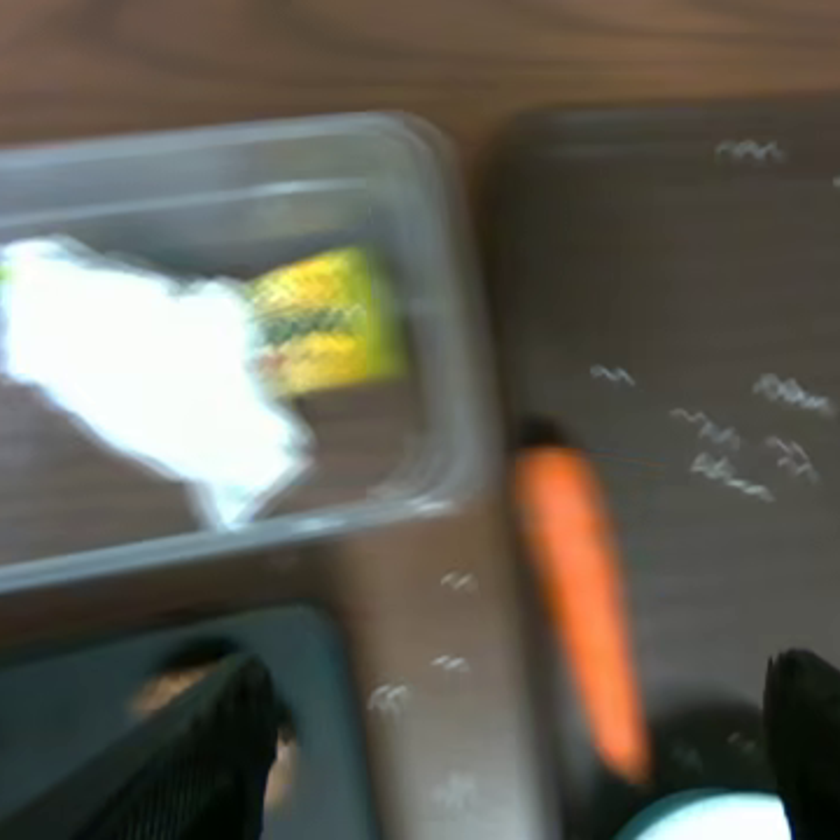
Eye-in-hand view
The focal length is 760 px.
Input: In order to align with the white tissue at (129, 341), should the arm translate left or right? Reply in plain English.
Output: With the gripper as reference, the white tissue at (129, 341) sits to the left.
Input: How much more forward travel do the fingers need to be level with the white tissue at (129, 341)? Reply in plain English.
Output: Along where the gripper points, the separation between its tips and the white tissue at (129, 341) is 18.7 centimetres.
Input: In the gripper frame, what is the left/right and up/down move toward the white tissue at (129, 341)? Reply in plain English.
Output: To center the white tissue at (129, 341) on the tool axis, the gripper moves 14.2 centimetres to the left and 2.3 centimetres down.
